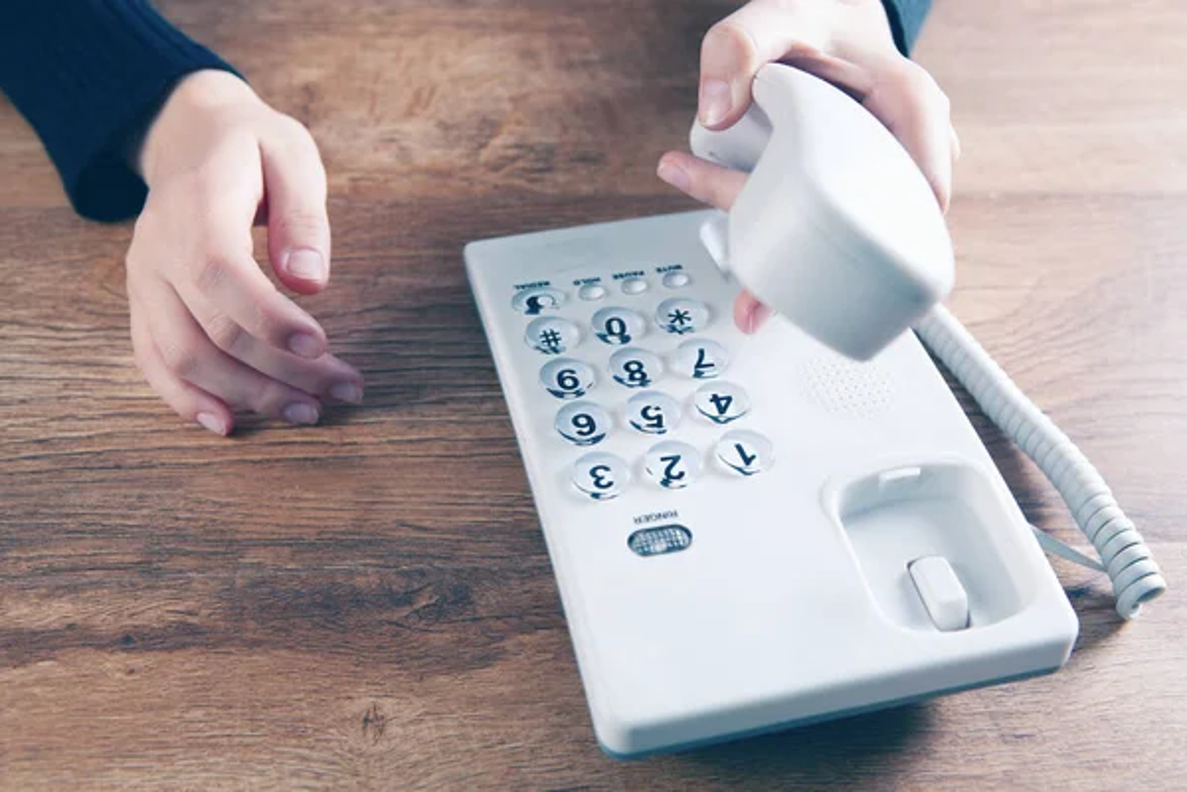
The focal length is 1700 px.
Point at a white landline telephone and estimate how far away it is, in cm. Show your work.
Location: (780, 446)
Edge pixels: (661, 220), (911, 695)
Apparent size = √((911 − 661)² + (695 − 220)²) = 537 px
Actual size ≈ 18.5 cm
Distance = focal length × actual size / apparent size = 1700 × 18.5 / 537 = 58.6 cm
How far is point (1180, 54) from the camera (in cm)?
84.7
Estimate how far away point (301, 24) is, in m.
0.832
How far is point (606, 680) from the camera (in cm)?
54.2
